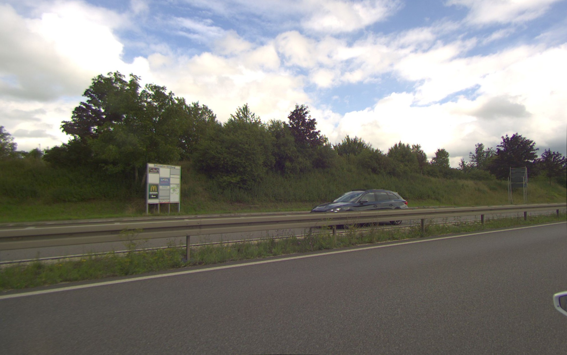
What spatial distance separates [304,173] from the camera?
33.1 m

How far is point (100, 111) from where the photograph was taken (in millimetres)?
21672

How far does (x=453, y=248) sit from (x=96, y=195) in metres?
21.9

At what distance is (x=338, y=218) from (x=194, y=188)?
756 inches

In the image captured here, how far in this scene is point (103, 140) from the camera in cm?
2119

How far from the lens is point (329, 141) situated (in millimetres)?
46080

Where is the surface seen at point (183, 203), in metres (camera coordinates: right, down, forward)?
(-8.04, 1.76, 22.80)

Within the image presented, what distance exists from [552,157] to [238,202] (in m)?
69.9

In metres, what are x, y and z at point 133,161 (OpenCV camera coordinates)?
(-10.60, -1.20, 20.24)

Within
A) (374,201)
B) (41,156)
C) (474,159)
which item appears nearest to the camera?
(374,201)

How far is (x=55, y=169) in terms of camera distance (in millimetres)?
21051

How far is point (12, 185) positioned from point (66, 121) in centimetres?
580

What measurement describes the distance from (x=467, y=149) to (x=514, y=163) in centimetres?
1468

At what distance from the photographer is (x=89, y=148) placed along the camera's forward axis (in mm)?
22200

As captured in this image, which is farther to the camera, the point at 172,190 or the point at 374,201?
the point at 172,190

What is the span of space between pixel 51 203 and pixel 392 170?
123ft

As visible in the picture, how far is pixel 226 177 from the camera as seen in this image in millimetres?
26050

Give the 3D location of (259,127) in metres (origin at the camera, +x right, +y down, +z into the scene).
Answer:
(-2.76, -5.29, 30.66)

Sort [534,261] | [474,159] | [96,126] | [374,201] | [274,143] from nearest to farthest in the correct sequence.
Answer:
[534,261] → [374,201] → [96,126] → [274,143] → [474,159]

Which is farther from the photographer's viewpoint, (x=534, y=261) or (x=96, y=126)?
(x=96, y=126)

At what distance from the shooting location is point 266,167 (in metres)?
32.1

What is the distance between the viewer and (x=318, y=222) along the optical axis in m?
7.51

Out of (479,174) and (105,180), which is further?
(479,174)
